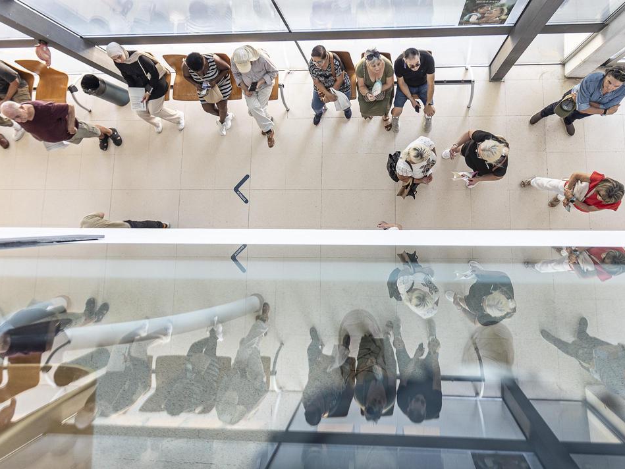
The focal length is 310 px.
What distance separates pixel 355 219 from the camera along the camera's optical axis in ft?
13.6

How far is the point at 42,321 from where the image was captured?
1823 millimetres

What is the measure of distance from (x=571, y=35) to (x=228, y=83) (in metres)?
4.14

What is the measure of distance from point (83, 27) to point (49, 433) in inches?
171

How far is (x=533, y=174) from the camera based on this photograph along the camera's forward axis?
4.06 m

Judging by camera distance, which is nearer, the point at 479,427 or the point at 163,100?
the point at 479,427

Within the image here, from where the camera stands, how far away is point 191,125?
14.6ft

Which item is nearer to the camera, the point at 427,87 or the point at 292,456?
the point at 292,456

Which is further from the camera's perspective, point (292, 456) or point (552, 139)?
point (552, 139)

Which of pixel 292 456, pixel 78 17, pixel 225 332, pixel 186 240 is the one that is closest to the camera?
pixel 292 456

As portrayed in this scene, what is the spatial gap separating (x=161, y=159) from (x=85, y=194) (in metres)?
1.20

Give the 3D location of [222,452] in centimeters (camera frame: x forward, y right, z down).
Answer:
(122, -35, 85)

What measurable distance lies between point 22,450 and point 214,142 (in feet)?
12.7

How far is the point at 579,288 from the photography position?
2075 mm

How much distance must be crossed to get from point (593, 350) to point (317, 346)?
142 centimetres

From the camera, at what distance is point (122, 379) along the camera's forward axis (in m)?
1.49

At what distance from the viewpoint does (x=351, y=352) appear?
165 cm

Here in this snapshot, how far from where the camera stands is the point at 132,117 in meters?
4.51

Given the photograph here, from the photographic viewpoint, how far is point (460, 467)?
1.19 m

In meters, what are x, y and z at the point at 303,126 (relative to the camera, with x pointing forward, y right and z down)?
(4.32, -0.13, -1.48)

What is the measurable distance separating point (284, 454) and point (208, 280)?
1.32 meters

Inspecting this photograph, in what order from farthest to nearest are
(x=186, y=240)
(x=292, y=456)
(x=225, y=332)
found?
(x=186, y=240)
(x=225, y=332)
(x=292, y=456)

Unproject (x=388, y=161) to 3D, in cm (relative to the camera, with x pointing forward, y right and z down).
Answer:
(380, 90, -87)
